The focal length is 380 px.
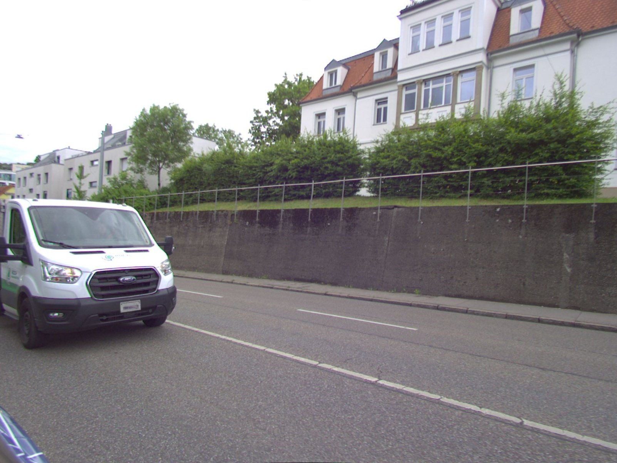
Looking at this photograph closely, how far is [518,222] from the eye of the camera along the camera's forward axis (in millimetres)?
10331

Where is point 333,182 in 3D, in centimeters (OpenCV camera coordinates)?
(115, -219, 1777)

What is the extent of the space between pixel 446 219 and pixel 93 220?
941cm

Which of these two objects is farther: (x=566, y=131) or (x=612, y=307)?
(x=566, y=131)

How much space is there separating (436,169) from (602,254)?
6472mm

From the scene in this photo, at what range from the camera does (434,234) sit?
38.8 feet

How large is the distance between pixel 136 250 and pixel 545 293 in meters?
9.59

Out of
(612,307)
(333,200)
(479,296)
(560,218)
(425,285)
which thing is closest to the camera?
(612,307)

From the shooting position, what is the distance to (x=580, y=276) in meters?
9.23

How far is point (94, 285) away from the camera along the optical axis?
6284mm

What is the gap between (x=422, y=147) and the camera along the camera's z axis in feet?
50.1

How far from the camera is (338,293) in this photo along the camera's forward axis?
40.6ft

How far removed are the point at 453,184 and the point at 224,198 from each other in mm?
14442

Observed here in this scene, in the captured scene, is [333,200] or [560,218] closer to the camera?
[560,218]

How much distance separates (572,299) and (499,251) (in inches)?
77.6

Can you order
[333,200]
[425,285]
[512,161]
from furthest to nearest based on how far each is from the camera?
[333,200], [512,161], [425,285]

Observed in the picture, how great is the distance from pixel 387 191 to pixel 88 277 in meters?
12.5

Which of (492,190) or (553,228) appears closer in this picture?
(553,228)

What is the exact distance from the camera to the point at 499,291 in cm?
1034

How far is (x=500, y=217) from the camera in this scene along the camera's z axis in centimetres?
1066

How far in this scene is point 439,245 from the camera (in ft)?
38.3

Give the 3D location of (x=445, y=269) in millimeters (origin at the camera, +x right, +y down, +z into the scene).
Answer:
(4055, 1082, 11373)

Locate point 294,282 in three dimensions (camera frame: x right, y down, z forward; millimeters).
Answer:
(-559, 1943, 15126)
